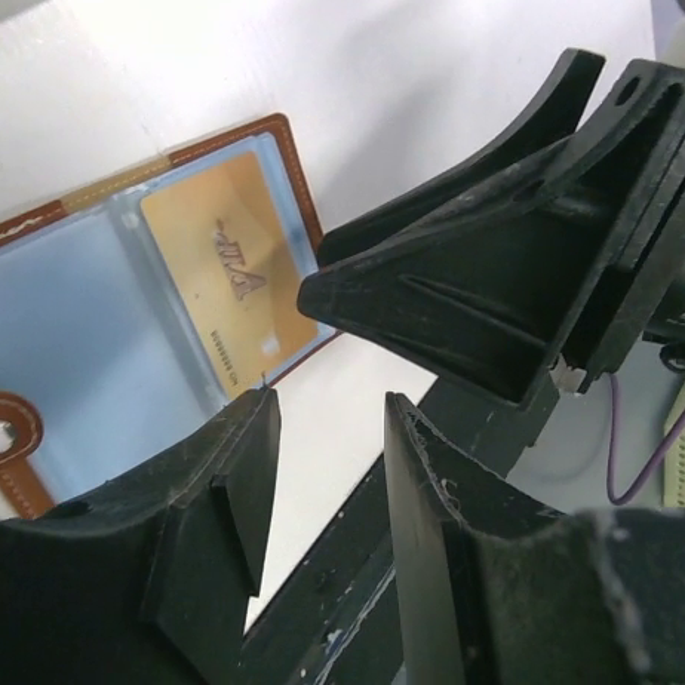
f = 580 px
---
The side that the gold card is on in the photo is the left.
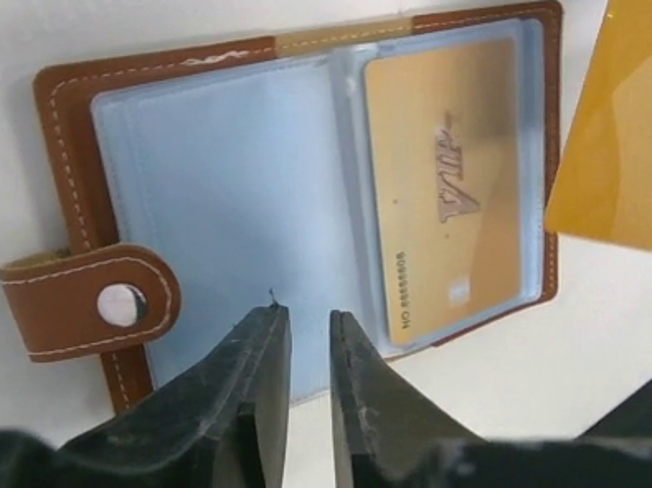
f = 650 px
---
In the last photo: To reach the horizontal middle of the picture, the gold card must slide left.
